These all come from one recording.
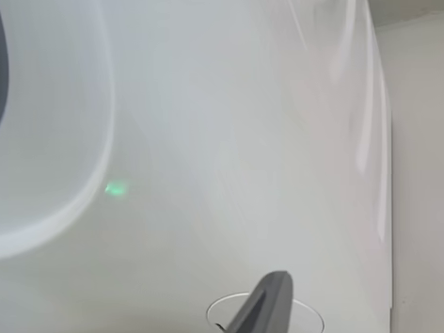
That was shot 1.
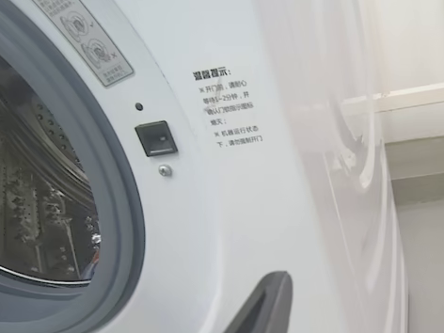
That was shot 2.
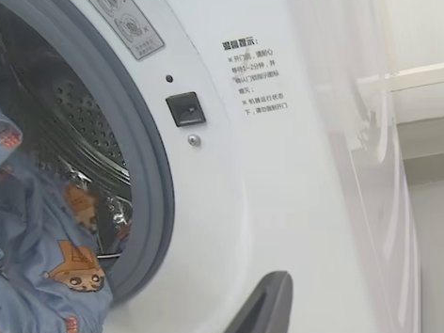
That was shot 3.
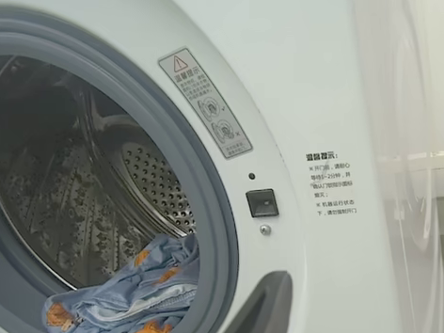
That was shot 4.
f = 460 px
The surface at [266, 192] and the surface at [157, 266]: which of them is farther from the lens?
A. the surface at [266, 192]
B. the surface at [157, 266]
B.
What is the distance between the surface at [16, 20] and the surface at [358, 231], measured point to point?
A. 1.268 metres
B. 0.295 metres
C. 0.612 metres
B.
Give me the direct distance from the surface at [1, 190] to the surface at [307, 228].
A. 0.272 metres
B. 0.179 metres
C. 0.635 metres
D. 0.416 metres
D.
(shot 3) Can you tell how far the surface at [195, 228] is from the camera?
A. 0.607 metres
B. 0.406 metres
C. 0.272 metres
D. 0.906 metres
B.
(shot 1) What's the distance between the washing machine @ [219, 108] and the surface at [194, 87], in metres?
0.017 metres
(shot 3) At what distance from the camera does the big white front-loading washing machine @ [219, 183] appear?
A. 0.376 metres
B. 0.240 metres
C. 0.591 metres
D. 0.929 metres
A.
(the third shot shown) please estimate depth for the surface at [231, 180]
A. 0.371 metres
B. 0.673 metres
A.
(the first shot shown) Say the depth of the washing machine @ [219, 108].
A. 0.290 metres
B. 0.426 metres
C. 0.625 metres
A.
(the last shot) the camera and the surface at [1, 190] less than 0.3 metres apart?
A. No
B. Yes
A.
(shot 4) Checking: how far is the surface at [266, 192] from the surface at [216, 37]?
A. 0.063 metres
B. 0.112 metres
B.
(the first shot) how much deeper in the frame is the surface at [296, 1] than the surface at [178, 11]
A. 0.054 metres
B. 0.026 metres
A.
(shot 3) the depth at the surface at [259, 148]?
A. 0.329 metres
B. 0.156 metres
A.
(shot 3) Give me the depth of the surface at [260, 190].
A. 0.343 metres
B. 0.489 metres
A.
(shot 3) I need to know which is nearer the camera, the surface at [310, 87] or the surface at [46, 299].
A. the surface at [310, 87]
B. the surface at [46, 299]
A.
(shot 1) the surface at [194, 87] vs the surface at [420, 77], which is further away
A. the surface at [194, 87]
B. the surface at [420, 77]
B.
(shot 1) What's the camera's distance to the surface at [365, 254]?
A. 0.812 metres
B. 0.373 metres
B.
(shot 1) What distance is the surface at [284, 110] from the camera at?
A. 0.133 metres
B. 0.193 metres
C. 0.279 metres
C.
